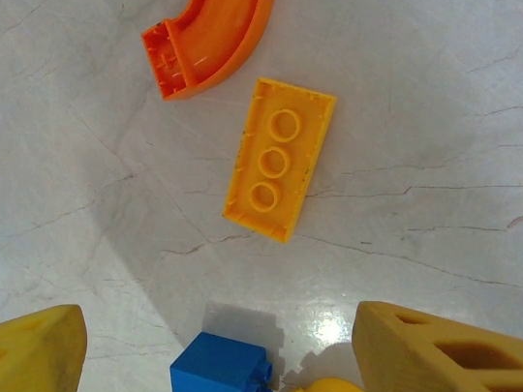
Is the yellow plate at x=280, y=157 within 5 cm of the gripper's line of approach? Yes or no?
yes

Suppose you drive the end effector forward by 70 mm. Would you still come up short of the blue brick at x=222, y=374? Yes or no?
no

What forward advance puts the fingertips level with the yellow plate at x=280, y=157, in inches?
3.1 in

